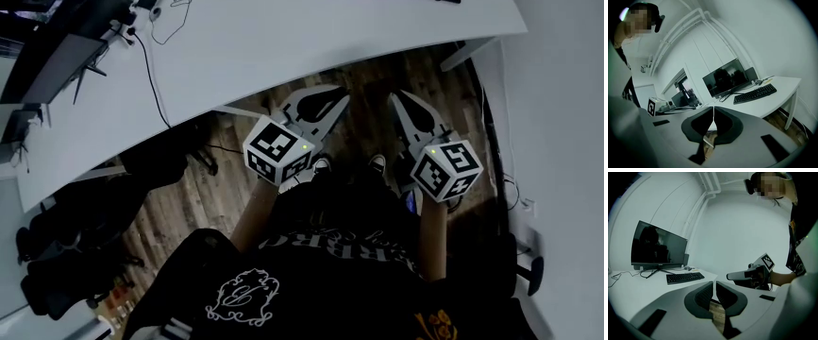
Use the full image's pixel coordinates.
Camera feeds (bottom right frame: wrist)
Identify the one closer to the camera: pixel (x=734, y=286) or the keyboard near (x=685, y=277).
pixel (x=734, y=286)
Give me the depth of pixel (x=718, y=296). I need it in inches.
3.6 in
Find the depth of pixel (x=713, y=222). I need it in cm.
109.6 cm
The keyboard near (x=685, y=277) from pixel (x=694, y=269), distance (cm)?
39.7 cm
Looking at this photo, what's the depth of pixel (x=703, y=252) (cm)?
108.8 cm
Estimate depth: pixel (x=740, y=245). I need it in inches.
33.9 in
